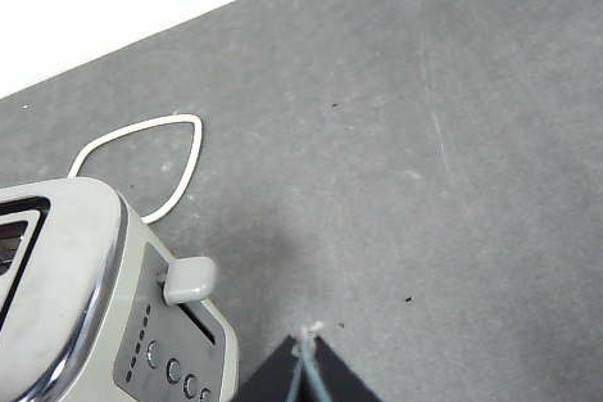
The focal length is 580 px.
Checking: how far is the toaster from my camera right now? (in mm) Roughly is fine. Write numbers in words. -> two hundred seventy-two millimetres
Need depth of the button from the camera. (in mm) Roughly is fine. Write numbers in words. -> three hundred twenty-one millimetres
Width of the button please. (in mm) Roughly is fine. Write numbers in words. -> twenty-nine millimetres
